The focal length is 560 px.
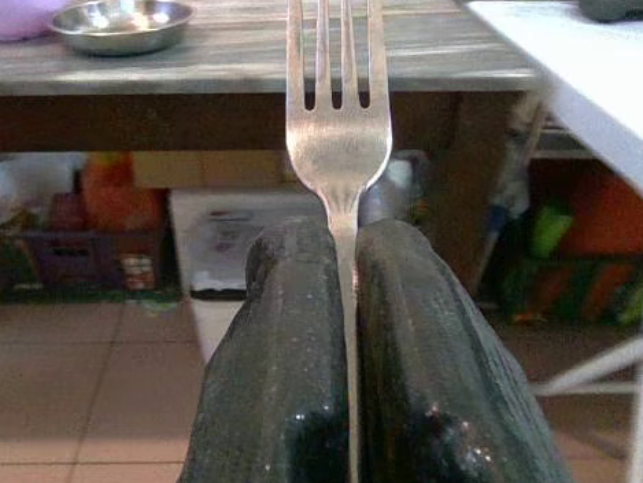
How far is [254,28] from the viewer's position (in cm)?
64.5

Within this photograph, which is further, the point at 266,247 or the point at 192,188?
the point at 192,188

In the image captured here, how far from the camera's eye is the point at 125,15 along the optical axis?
0.621 metres

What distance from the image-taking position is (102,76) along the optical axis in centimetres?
51.3

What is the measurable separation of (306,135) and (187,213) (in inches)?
40.79

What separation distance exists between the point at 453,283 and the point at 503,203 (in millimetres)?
884

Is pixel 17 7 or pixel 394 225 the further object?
pixel 17 7

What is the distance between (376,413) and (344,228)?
0.144 ft

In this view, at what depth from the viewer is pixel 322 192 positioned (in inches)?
4.45

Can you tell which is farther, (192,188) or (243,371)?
(192,188)

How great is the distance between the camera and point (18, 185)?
1.157 meters

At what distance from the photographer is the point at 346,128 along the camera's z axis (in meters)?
0.121

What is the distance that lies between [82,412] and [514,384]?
3.670ft

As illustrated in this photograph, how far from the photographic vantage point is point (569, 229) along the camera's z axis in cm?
104.7

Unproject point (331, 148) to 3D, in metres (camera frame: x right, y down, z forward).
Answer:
(0.002, -0.020, 0.119)

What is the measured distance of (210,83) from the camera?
516mm

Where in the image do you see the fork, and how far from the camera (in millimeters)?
(340, 144), 119 millimeters

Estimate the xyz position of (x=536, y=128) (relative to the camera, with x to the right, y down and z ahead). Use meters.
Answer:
(0.365, -0.194, 0.955)
